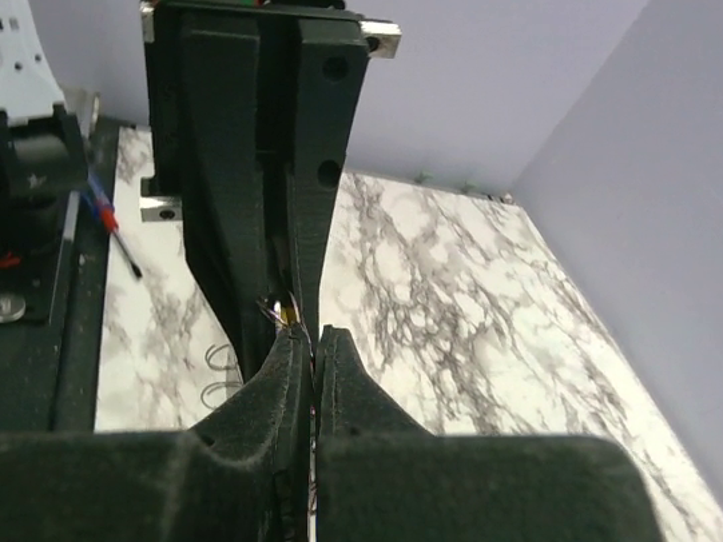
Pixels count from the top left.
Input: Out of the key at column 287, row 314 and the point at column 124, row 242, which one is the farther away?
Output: The point at column 124, row 242.
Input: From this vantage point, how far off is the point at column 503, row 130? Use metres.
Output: 0.928 m.
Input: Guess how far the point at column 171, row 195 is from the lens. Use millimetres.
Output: 203 mm.
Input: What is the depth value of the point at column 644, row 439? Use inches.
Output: 26.6 in.
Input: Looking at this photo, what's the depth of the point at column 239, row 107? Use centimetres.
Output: 14.8 cm.
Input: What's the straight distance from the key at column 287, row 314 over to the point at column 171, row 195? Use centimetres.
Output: 7.6 cm.
